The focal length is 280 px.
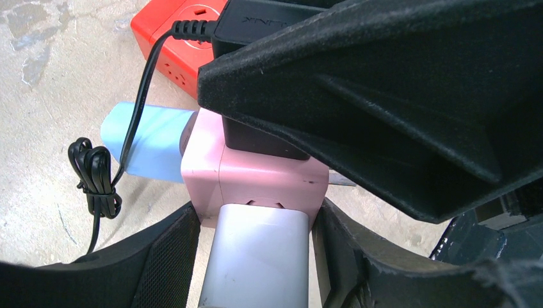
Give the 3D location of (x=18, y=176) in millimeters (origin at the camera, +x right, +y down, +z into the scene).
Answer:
(-186, 15, 196)

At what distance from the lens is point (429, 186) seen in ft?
0.260

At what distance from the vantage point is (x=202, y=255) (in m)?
0.225

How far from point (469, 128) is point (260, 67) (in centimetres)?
5.2

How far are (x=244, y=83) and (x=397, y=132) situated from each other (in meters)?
0.041

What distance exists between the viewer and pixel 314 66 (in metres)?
0.062

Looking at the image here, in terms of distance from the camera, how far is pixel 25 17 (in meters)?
0.207

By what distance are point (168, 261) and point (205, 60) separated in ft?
0.428

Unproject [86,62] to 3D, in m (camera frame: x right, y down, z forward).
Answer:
(-0.150, -0.074, 0.215)

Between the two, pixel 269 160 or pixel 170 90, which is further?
pixel 170 90

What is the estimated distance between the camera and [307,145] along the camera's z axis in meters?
0.080

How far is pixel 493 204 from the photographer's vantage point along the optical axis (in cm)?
7.1

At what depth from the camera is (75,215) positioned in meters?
0.204

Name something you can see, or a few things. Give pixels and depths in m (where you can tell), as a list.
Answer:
- light blue plug (153,141)
- grey plug (256,256): 0.105 m
- pink socket cube (256,170): 0.100 m

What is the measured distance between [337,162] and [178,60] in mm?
143

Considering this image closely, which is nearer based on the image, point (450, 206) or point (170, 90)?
point (450, 206)

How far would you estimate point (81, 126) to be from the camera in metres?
0.210

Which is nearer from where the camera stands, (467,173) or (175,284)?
(467,173)
